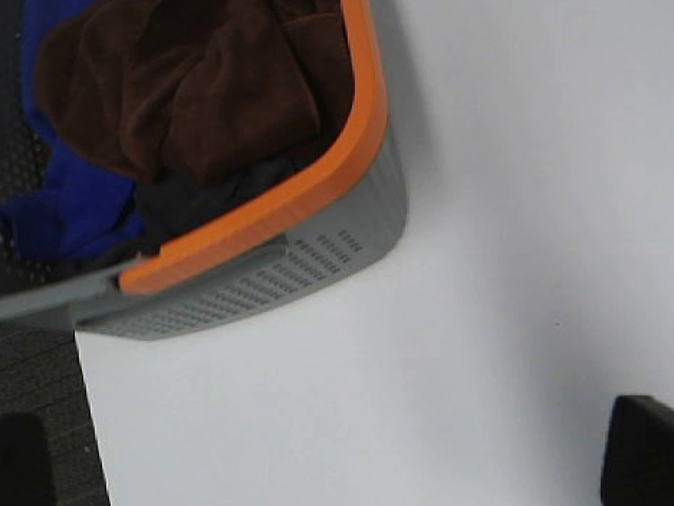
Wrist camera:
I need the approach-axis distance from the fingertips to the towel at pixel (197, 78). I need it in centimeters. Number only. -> 33.4
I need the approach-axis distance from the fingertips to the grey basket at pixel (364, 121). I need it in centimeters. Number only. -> 19.7
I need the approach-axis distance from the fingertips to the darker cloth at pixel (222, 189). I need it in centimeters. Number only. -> 32.2
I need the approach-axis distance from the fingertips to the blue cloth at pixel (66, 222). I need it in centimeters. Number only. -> 35.4
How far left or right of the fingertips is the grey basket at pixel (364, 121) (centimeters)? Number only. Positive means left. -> -2.0
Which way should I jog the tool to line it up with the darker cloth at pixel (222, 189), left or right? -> left
